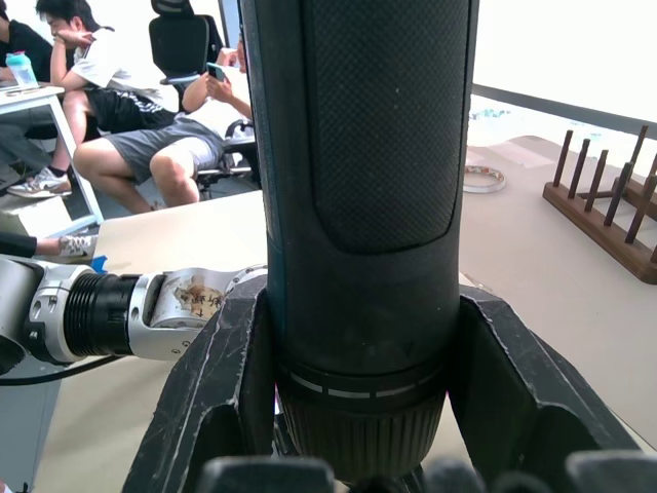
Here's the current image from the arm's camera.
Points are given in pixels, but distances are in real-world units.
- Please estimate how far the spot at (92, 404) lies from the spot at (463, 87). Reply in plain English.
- I'd say 36.6 cm.
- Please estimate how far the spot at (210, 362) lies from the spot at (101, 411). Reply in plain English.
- I'd say 31.8 cm.
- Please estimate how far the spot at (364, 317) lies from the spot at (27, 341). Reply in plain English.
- I'd say 28.7 cm.
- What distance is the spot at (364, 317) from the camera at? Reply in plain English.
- About 6.9 cm from the camera.
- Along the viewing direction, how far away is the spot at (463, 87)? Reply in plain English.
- 6.3 cm.
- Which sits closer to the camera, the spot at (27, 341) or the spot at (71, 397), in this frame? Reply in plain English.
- Should be the spot at (27, 341).
